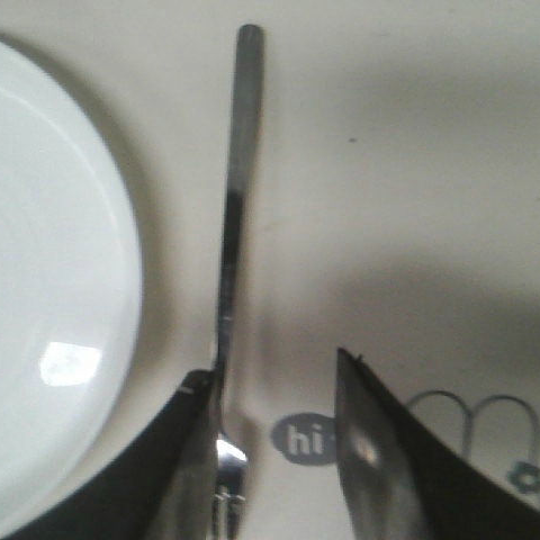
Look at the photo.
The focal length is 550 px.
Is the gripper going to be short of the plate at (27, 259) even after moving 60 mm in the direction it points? yes
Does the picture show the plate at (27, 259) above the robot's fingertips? yes
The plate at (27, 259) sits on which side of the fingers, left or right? left
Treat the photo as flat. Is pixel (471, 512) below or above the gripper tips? below
